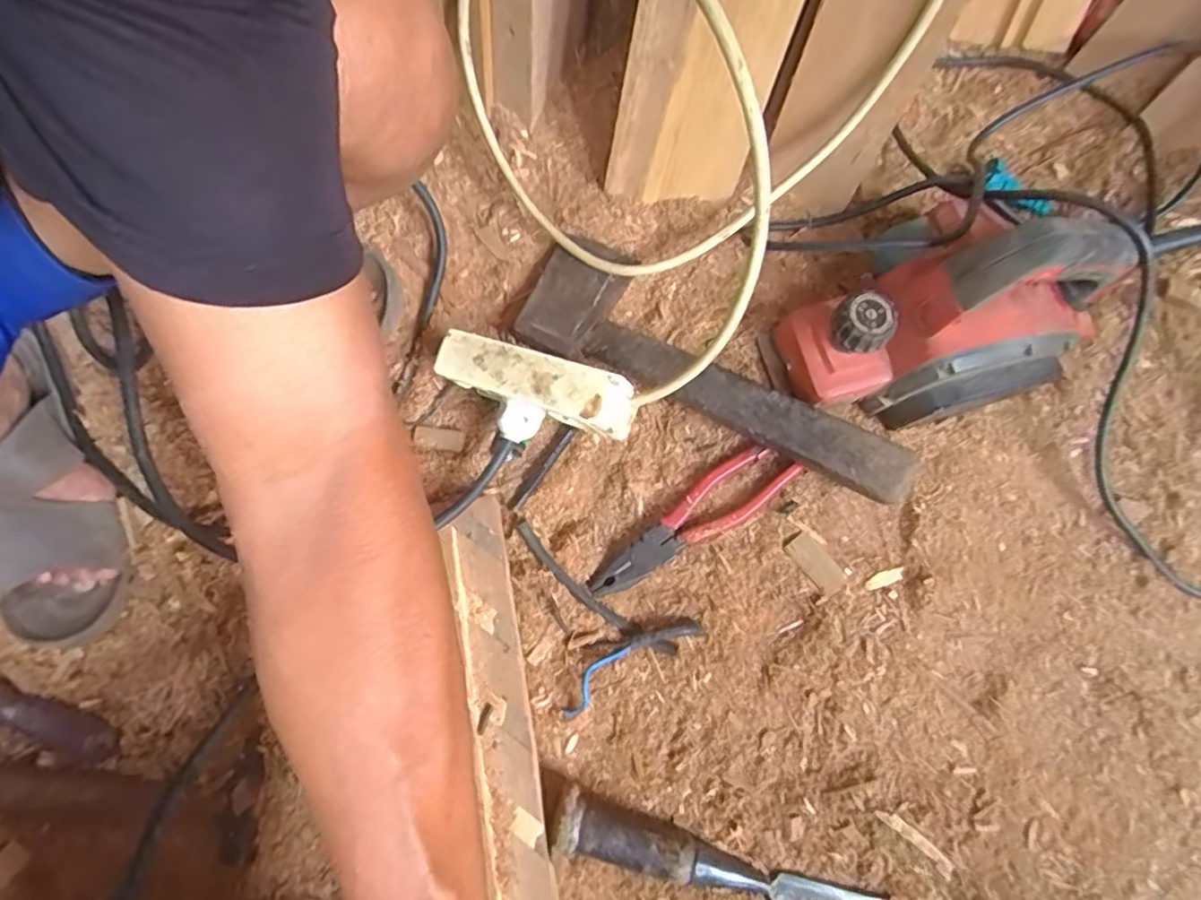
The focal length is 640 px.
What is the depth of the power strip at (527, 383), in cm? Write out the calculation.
Edges: (437, 352), (635, 413)
Physical span ≈ 15.7 cm
Span in pixels = √((635 − 437)² + (413 − 352)²) = 207 px
Depth = focal length × physical span / span in pixels = 640 × 15.7 / 207 = 48.5 cm
